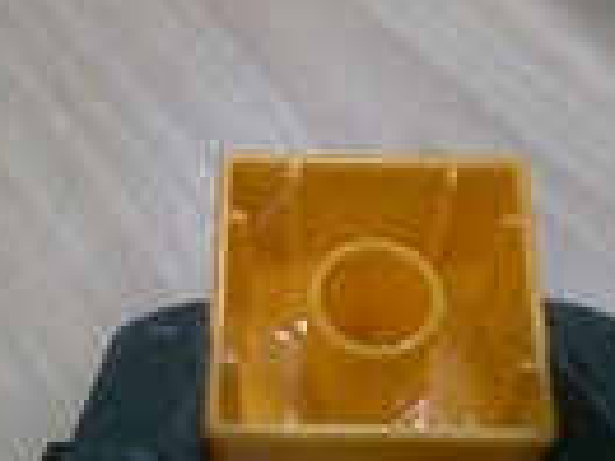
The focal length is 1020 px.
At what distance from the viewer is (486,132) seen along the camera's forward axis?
0.149m

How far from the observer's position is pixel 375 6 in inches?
6.44

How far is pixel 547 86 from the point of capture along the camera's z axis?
15.4 cm

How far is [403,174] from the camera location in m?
0.098

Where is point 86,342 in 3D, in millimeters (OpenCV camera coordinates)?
(-29, 15, 130)

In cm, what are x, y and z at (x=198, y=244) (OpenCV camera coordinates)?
(-1.5, 0.2, 13.9)

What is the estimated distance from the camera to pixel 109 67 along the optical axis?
0.157 metres

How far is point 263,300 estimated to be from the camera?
107 mm

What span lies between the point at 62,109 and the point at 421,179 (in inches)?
2.88

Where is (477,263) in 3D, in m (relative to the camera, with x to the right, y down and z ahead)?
(0.017, 0.003, 0.104)

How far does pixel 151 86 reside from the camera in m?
0.155

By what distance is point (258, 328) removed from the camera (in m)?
0.106

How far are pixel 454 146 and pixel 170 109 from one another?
4.2cm

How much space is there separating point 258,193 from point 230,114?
53 mm

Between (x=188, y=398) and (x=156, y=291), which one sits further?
(x=156, y=291)

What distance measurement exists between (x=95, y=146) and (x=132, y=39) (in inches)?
0.84

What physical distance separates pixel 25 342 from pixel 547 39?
90mm

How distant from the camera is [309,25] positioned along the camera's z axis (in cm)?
16.2

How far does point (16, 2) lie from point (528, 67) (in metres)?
0.082
